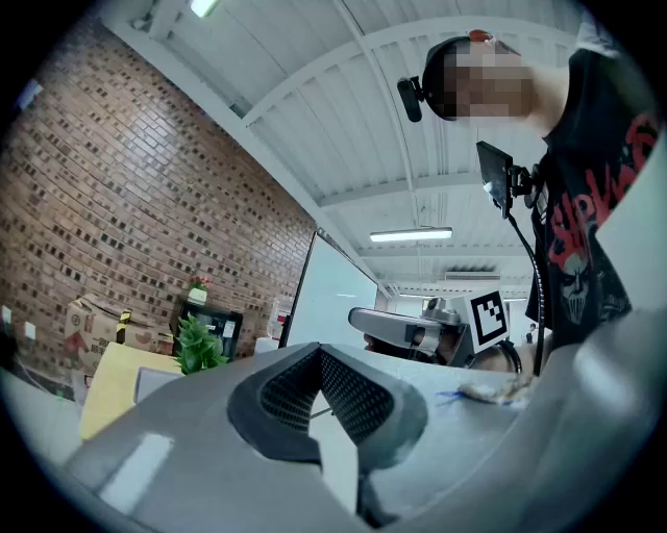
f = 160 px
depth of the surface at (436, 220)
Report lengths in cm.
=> Around 271.9 centimeters.
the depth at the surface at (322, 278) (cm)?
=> Around 119.0 centimeters.
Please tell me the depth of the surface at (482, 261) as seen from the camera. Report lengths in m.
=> Around 3.451 meters.
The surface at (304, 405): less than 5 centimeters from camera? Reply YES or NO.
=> NO.
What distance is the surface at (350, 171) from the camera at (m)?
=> Around 2.118 meters.
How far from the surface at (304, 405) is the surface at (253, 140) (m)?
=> Around 2.259 meters.
